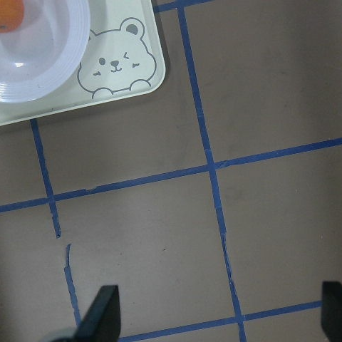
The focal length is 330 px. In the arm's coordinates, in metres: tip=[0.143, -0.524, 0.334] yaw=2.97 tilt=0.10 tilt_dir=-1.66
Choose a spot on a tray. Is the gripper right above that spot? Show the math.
Tray: pixel (71, 97)
Going straight down, the gripper lands at: (204, 206)
Error right in the picture ≈ -0.190 m
Error up in the picture ≈ 0.165 m
Picture right, in the arm's axes = (cos(yaw), sin(yaw)) = (cos(2.97), sin(2.97)) = (-0.985, 0.171)
Picture up, in the arm's axes = (-sin(yaw), cos(yaw)) = (-0.171, -0.985)
Move = error right * picture right + error up * picture up = -0.190 * (-0.985, 0.171) + 0.165 * (-0.171, -0.985) = (0.159, -0.195) m
Target = tip + move = (0.143, -0.524) + (0.159, -0.195) = (0.302, -0.719) m
Distance to move = sqrt(0.159^2 + (-0.195)^2) = 0.252 m
Lined up (within 0.02 m)? 0.252 >= 0.02, so no
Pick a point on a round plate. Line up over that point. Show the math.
Round plate: pixel (52, 53)
Going straight down, the gripper lands at: (204, 206)
Error right in the picture ≈ -0.213 m
Error up in the picture ≈ 0.226 m
Picture right, in the arm's axes = (cos(yaw), sin(yaw)) = (cos(2.97), sin(2.97)) = (-0.985, 0.171)
Picture up, in the arm's axes = (-sin(yaw), cos(yaw)) = (-0.171, -0.985)
Move = error right * picture right + error up * picture up = -0.213 * (-0.985, 0.171) + 0.226 * (-0.171, -0.985) = (0.171, -0.259) m
Target = tip + move = (0.143, -0.524) + (0.171, -0.259) = (0.314, -0.783) m
Distance to move = sqrt(0.171^2 + (-0.259)^2) = 0.310 m
Lined up before the move (within 0.02 m)? 0.310 >= 0.02, so no
